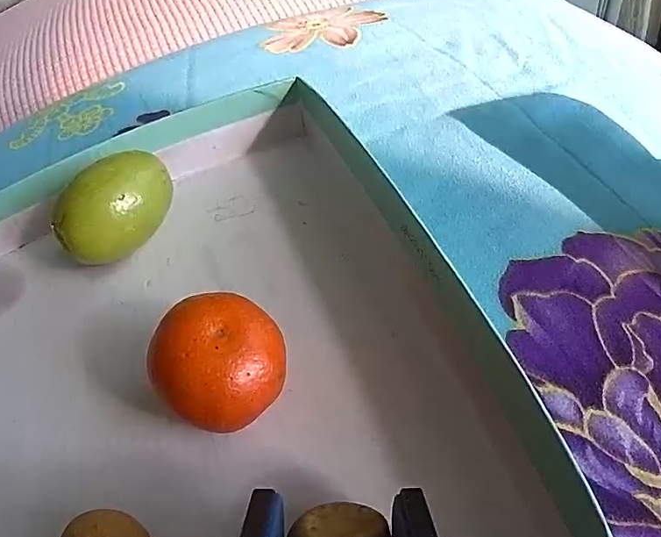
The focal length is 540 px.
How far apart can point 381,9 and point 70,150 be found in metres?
0.226

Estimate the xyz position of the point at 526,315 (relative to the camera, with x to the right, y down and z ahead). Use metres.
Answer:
(0.063, 0.014, 0.165)

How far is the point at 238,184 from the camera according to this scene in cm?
23.1

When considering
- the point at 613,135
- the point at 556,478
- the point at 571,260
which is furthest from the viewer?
the point at 613,135

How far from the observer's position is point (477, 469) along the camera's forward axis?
0.135m

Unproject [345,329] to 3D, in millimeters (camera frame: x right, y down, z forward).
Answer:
(5, 20, 172)

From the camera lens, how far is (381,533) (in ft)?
0.361

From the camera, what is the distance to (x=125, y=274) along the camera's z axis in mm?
203

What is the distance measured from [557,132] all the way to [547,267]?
8.8cm

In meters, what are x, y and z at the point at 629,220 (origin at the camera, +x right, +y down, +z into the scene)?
(0.116, -0.023, 0.187)

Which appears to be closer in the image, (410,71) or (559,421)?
(559,421)

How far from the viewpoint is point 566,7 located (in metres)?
0.347

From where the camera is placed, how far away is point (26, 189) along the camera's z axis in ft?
0.711

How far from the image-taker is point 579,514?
10.4 centimetres

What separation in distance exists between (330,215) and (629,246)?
0.114 meters

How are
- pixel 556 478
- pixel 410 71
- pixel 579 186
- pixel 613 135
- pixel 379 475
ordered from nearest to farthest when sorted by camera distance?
pixel 556 478 < pixel 379 475 < pixel 579 186 < pixel 613 135 < pixel 410 71

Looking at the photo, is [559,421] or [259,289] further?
[259,289]

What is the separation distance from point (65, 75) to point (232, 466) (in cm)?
36.9

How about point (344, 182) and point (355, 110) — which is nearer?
point (344, 182)

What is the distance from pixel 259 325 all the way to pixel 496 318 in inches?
2.99

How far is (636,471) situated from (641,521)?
0.015 meters

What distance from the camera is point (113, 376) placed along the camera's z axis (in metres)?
0.171

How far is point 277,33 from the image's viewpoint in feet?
1.102
